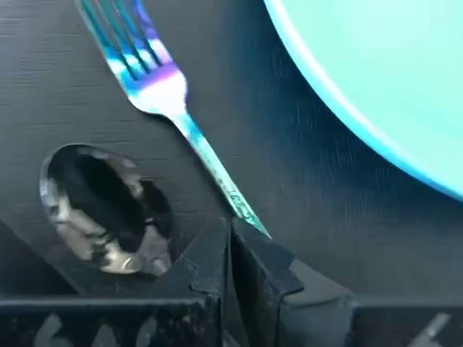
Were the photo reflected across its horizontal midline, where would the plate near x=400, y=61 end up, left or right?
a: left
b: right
b
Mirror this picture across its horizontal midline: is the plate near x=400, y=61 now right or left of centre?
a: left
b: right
b
